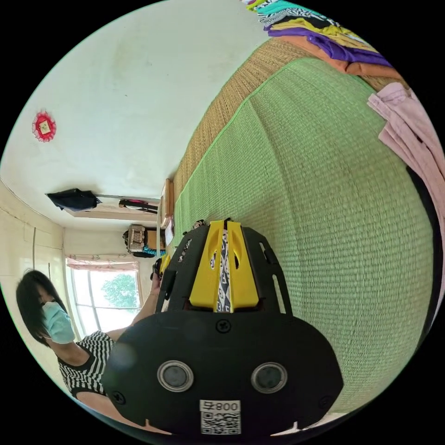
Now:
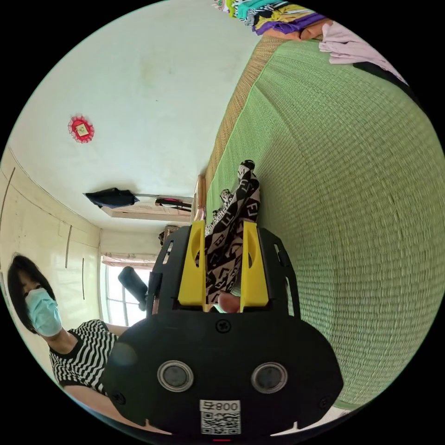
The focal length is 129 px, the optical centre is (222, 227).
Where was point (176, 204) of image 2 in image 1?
[141, 206]
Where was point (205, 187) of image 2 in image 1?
[173, 192]
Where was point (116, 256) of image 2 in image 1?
[80, 258]
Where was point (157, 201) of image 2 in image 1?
[121, 203]
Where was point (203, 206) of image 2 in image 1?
[171, 214]
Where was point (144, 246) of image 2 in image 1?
[109, 246]
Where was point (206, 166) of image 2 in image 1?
[175, 170]
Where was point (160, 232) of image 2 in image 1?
[124, 230]
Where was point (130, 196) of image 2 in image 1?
[92, 198]
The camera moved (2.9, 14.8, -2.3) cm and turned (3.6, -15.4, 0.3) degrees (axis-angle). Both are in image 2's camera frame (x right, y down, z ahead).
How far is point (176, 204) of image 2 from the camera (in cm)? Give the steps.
Same point in image 1: (141, 206)
Lens distortion: too large to triangulate
Estimated depth: about 166.7 cm
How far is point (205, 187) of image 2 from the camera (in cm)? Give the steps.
Same point in image 1: (173, 192)
Lens distortion: small
With the camera's turn undone = (173, 192) rotated by (-3.6, 15.4, -0.3) degrees = (210, 203)
Parallax in y = 203 - 187 = 16 px
Pixels from centre = 203 - 227 = -24 px
Depth = (focal length * move down - pixels from centre * move ahead) / parallax = (129 * 14.8 - (-24) * (-2.3)) / 16 = (1909.2 - 55.2) / 16 = 1854 / 16 = 115.9 cm
